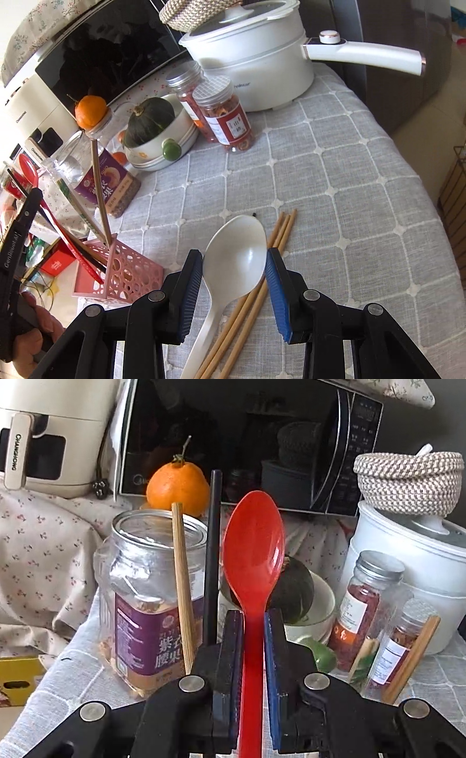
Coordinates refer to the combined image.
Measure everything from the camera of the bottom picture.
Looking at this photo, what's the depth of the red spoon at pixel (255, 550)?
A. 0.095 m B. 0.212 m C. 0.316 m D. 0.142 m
D
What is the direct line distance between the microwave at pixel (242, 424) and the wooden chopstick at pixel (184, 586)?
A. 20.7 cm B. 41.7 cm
B
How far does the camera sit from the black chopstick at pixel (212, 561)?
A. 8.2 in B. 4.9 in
B
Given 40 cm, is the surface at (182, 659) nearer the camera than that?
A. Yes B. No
A
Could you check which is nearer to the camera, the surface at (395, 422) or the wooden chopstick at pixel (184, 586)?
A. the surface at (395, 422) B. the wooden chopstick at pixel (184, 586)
B
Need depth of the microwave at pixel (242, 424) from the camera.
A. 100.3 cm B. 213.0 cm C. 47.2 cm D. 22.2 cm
C
